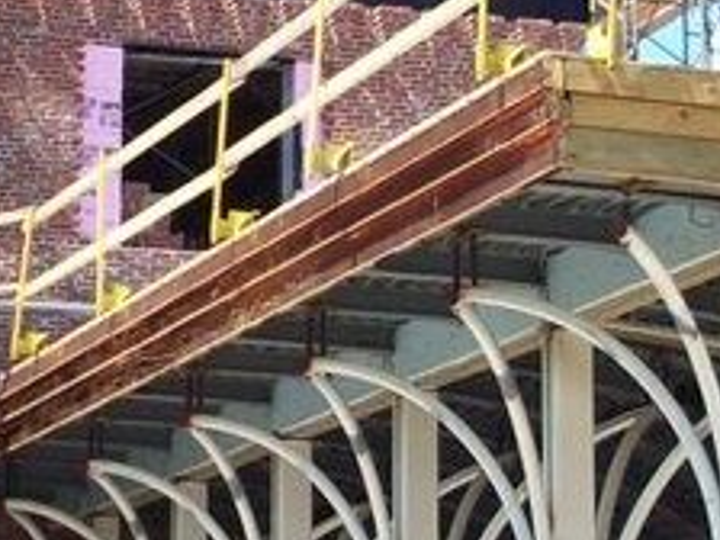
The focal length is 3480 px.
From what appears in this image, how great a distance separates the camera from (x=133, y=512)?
2242 cm

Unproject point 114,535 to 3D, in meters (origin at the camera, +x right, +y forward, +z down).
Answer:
(-1.73, 24.39, 1.87)

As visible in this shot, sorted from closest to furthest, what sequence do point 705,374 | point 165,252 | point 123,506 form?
point 705,374 < point 123,506 < point 165,252

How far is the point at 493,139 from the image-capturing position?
1330 cm

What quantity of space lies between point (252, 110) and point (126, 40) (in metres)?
2.18

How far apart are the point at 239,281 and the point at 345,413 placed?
1716mm

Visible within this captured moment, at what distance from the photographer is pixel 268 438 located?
1916 centimetres

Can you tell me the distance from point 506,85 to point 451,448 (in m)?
8.08

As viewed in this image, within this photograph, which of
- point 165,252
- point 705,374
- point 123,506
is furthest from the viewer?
point 165,252

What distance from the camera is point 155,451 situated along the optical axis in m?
22.2

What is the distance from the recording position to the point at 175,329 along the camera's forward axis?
1753 centimetres

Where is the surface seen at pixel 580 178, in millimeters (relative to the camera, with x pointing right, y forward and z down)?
(815, 13066, -341)

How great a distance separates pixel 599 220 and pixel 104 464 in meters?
7.55

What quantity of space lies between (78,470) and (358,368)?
22.8 feet

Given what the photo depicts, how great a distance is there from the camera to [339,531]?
74.3ft

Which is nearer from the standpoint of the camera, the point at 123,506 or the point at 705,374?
the point at 705,374

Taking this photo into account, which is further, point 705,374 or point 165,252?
point 165,252

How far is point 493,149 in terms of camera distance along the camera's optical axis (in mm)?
13298

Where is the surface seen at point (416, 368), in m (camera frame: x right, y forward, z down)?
(0.29, 17.95, 0.50)

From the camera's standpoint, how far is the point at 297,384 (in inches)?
772

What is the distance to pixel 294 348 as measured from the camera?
18.3 m

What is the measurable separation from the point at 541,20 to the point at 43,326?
5.78m
